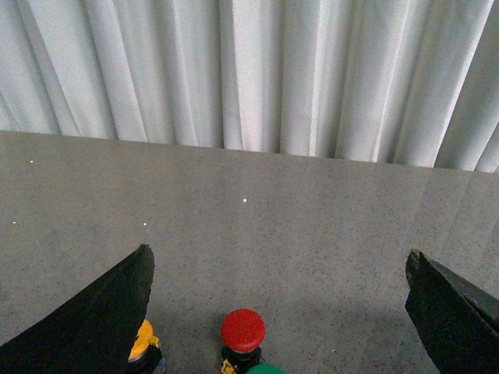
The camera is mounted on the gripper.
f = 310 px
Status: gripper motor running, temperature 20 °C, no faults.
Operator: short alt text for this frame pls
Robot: Colourful round-topped objects on grey surface
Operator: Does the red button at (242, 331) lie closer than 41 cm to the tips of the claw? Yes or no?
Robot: yes
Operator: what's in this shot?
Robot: A grey surface in front of a white pleated backdrop, with red, yellow and green round-topped objects near the bottom between two black gripper fingers.
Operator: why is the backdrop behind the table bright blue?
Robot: It isn't blue, the backdrop is white.
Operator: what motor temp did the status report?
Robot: The status reported 20 °C.
